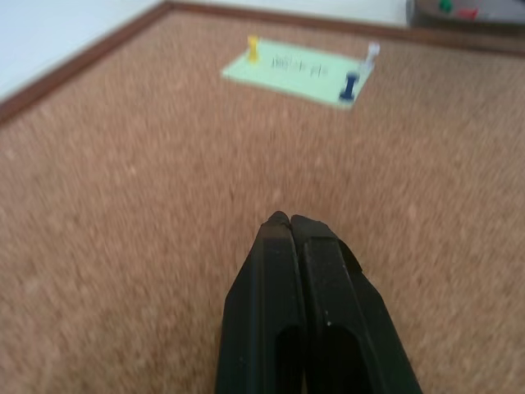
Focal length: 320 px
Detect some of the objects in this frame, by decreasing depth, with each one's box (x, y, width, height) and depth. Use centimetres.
yellow push pin: [248, 35, 10, 27], 20.4 cm
white push pin: [364, 42, 17, 27], 18.6 cm
green paper note: [222, 39, 150, 69], 18.0 cm
dark blue push pin: [340, 73, 18, 29], 16.5 cm

